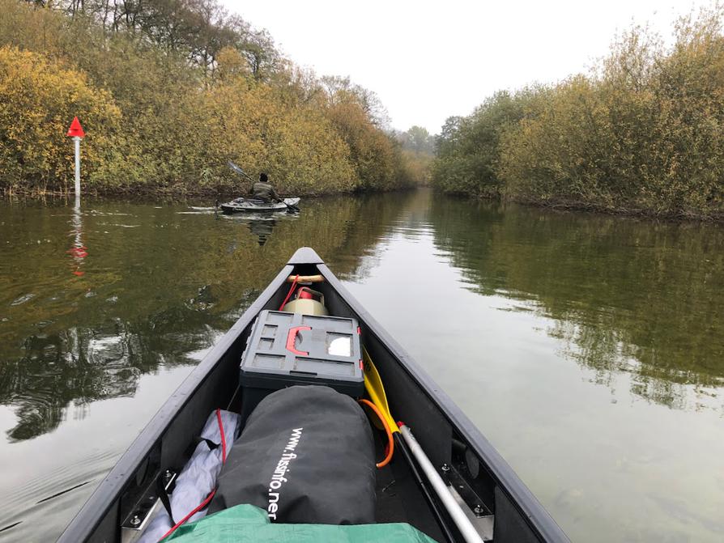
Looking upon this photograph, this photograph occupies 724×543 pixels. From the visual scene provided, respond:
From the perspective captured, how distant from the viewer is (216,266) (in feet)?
25.0

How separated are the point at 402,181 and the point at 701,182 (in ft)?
121

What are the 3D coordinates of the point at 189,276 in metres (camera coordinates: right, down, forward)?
(-2.50, 0.07, 6.89)

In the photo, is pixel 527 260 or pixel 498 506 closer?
pixel 498 506

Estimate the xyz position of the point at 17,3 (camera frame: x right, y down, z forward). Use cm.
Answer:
(-1398, -1087, 1920)

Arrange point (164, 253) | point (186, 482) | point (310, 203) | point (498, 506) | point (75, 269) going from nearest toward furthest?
1. point (498, 506)
2. point (186, 482)
3. point (75, 269)
4. point (164, 253)
5. point (310, 203)

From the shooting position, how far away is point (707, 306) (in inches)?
261

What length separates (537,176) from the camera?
94.7ft

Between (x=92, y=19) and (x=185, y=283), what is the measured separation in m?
23.6

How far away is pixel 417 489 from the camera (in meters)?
2.04

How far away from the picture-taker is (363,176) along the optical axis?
41.2m

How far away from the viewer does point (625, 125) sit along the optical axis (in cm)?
2198

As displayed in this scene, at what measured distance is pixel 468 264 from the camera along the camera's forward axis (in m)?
9.44

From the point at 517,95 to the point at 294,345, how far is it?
4117 centimetres

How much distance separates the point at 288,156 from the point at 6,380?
24.2 metres

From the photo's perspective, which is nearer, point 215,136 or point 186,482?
point 186,482

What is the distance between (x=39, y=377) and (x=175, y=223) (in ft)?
30.1

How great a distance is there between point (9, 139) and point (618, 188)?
2575 centimetres

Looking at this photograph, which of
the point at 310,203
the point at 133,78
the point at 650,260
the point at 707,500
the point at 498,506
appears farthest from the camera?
the point at 310,203

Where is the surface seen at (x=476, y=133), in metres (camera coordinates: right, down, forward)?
(9.73, -11.69, 40.22)

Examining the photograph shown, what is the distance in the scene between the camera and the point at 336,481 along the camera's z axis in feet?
4.91

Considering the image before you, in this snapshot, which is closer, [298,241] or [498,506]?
[498,506]

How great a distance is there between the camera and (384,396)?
2.60 m
